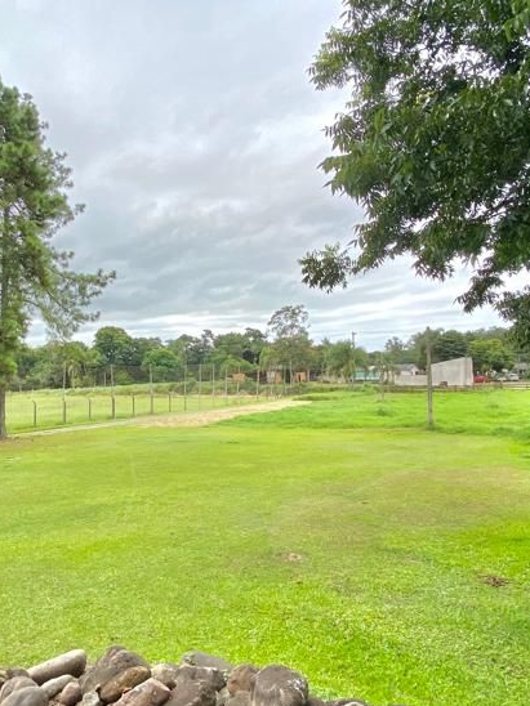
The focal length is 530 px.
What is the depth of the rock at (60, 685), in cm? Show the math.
Opposite edges: (43, 691), (78, 679)
Physical span ≈ 18.8 cm
Span in pixels = √((78 - 43)² + (691 - 679)²) = 37 px
Depth = focal length × physical span / span in pixels = 530 × 18.8 / 37 = 269.3 cm
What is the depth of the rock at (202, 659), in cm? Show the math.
Opposite edges: (180, 656), (231, 665)
Physical span ≈ 27.3 cm
Span in pixels = √((231 - 180)² + (665 - 656)²) = 52 px
Depth = focal length × physical span / span in pixels = 530 × 27.3 / 52 = 278.2 cm
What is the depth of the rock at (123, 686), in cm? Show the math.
Opposite edges: (101, 701), (149, 667)
Physical span ≈ 27.9 cm
Span in pixels = √((149 - 101)² + (701 - 667)²) = 59 px
Depth = focal length × physical span / span in pixels = 530 × 27.9 / 59 = 250.6 cm
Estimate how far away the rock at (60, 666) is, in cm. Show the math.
Opposite edges: (27, 675), (87, 656)
Physical span ≈ 33.8 cm
Span in pixels = √((87 - 27)² + (675 - 656)²) = 63 px
Depth = focal length × physical span / span in pixels = 530 × 33.8 / 63 = 284.3 cm
